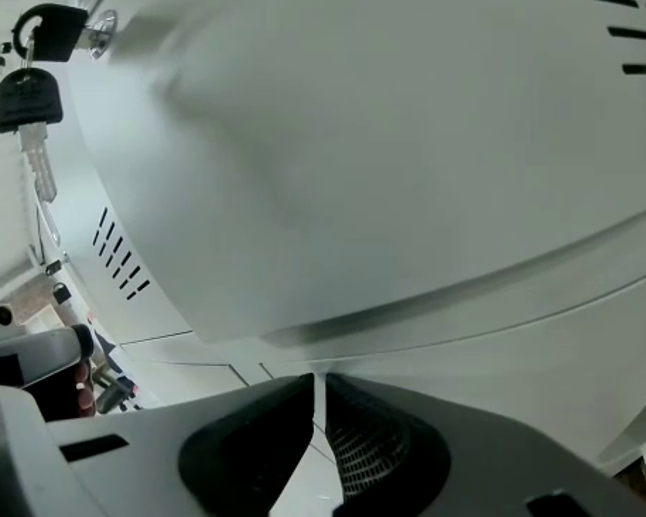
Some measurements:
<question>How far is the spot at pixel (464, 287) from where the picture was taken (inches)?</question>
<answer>2.3 inches</answer>
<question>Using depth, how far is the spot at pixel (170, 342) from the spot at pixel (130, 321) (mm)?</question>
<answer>67 millimetres</answer>
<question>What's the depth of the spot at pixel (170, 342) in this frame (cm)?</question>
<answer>14.5 centimetres</answer>
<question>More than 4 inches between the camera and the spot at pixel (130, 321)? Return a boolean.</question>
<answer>true</answer>
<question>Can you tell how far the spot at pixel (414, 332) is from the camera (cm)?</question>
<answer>7.2 centimetres</answer>
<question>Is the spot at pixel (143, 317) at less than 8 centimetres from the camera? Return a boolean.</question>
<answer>false</answer>
